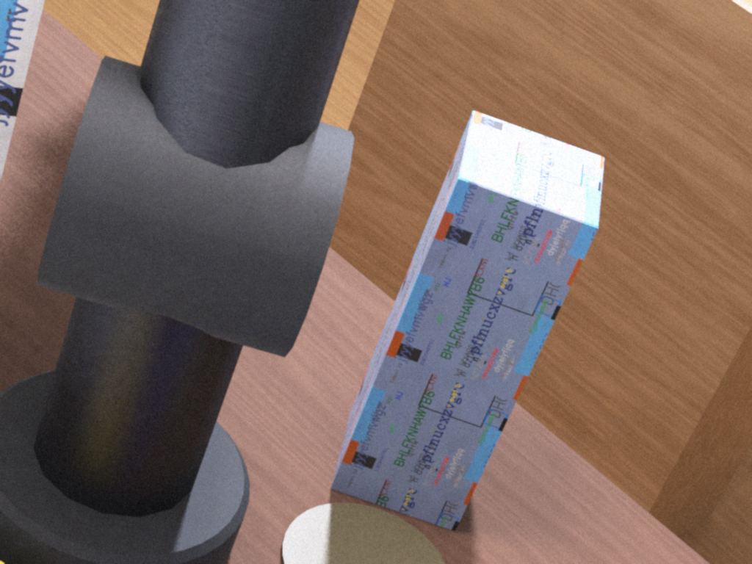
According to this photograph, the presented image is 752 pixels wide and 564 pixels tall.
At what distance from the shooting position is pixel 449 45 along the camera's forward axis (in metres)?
2.221

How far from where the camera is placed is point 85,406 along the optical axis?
2.882 feet

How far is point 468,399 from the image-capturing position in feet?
3.204

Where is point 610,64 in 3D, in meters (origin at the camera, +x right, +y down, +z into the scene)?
(0.253, -0.235, 2.082)

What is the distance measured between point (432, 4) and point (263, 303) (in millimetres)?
1447

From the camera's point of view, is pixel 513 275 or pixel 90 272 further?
pixel 513 275

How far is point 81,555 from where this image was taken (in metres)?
0.885

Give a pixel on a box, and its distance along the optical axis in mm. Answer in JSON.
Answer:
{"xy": [469, 319], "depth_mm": 949}

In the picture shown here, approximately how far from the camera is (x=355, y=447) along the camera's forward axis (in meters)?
1.004

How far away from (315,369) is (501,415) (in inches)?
6.13

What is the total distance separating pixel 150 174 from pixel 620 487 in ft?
4.957

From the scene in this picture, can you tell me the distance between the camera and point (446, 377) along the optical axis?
971 millimetres

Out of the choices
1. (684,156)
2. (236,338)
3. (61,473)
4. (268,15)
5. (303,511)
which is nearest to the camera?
(268,15)

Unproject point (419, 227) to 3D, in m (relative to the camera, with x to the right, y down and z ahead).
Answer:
(0.053, -0.066, 2.327)

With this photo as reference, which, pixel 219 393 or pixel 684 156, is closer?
pixel 219 393

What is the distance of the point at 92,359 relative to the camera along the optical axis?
2.840 feet

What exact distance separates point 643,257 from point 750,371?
0.183m

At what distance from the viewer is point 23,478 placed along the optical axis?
90.8cm
